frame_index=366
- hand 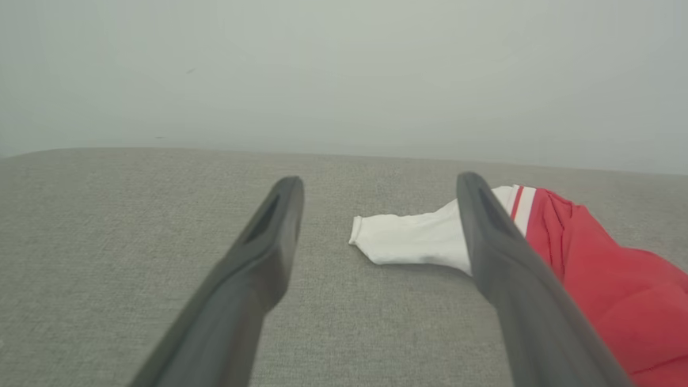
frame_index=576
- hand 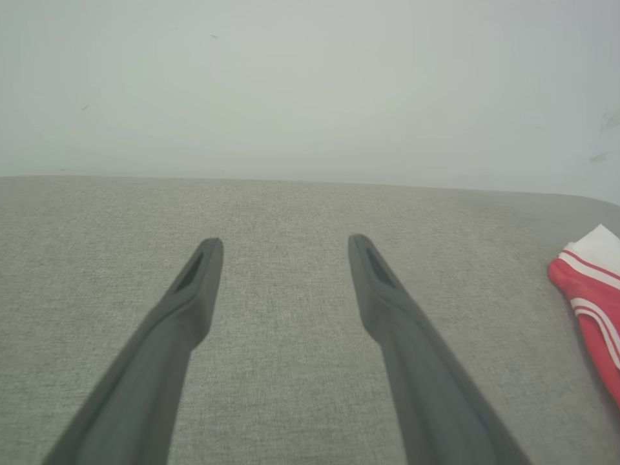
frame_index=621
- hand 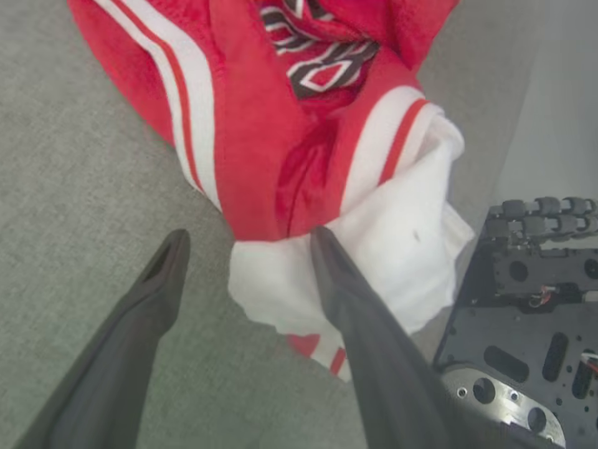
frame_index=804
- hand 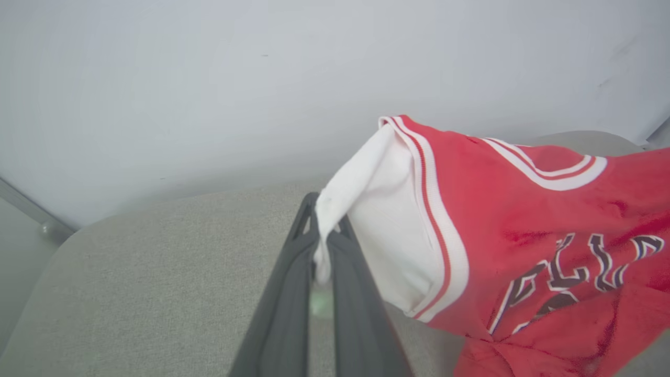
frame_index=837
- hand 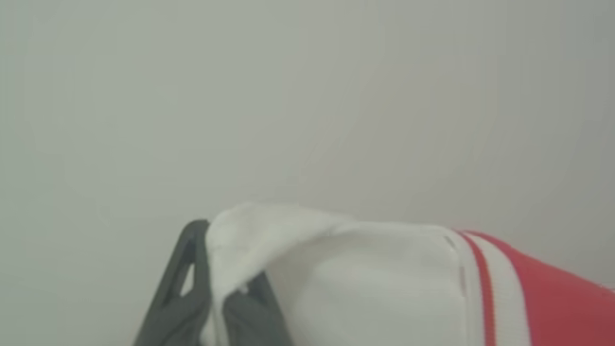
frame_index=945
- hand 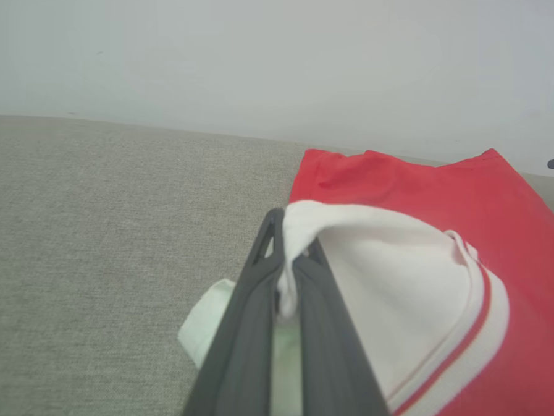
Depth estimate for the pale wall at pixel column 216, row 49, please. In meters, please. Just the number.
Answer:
0.487
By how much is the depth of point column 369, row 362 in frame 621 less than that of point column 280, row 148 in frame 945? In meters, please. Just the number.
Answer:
0.331
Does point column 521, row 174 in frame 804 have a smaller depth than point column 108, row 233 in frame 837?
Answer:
yes
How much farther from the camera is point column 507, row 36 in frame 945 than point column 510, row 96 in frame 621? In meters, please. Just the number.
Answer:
0.307
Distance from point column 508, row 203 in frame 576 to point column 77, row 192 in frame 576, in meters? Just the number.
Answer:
0.572
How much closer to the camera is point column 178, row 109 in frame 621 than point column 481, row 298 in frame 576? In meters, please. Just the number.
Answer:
0.170
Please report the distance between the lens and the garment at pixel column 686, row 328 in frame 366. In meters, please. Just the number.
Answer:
0.170
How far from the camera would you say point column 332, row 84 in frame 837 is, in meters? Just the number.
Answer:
0.305
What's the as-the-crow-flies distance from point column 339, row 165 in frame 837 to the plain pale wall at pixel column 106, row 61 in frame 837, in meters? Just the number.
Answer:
0.160
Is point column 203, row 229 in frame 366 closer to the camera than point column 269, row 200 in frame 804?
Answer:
yes
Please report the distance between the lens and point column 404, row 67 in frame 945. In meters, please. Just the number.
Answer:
0.518
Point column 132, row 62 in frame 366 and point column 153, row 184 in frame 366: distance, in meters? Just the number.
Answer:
0.282
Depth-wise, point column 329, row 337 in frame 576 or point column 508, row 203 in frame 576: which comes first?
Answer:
point column 329, row 337 in frame 576
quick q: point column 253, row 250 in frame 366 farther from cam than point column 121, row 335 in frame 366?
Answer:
no
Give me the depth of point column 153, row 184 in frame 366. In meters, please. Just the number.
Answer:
0.401
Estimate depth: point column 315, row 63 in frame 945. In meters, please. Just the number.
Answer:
0.507
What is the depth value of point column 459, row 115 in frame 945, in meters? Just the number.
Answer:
0.583
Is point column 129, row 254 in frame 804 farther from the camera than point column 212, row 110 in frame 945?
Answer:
no
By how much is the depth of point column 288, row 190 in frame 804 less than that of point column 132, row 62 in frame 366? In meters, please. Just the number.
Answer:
0.162
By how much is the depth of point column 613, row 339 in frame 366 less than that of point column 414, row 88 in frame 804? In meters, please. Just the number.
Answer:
0.315
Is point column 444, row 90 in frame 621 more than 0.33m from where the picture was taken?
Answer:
no
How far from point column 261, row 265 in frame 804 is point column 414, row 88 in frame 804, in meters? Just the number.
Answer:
0.427
